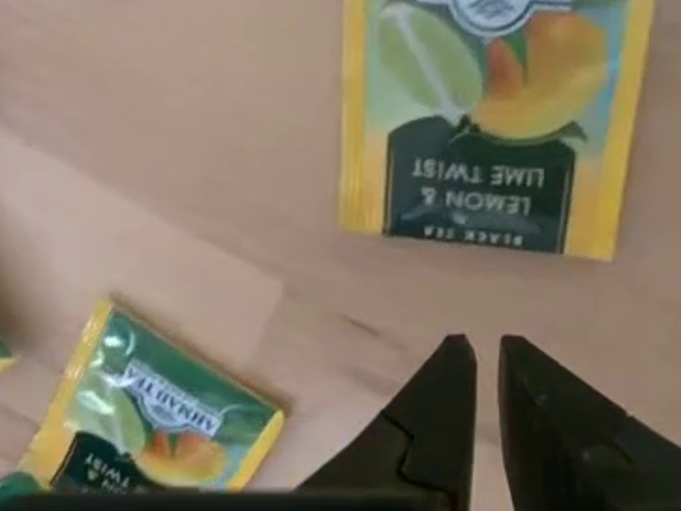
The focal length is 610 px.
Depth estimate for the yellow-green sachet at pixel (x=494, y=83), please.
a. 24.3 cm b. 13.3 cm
b
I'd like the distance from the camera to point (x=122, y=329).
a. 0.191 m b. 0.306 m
a
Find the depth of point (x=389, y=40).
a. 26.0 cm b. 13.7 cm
b
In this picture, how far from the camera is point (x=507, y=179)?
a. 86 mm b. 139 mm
b
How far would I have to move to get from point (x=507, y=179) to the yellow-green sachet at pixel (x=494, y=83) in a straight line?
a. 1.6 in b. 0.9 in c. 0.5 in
b
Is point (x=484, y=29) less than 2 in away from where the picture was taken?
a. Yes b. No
b
